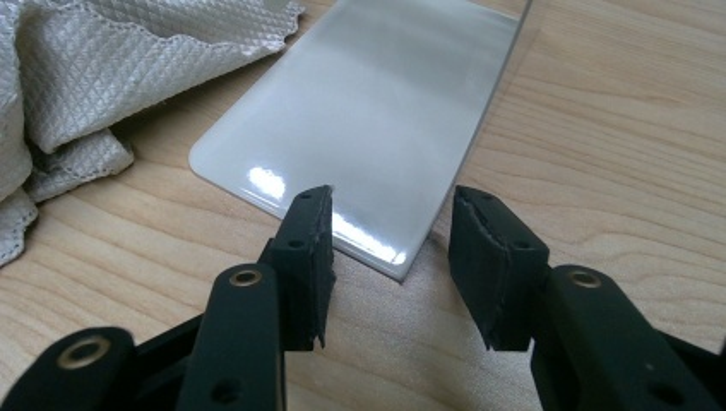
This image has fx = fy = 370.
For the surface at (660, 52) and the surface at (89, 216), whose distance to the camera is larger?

The farther one is the surface at (660, 52).

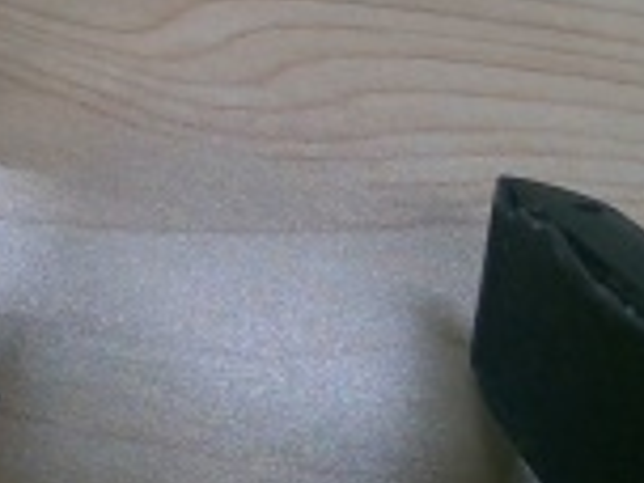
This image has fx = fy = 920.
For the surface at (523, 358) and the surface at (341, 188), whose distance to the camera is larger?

The farther one is the surface at (341, 188).

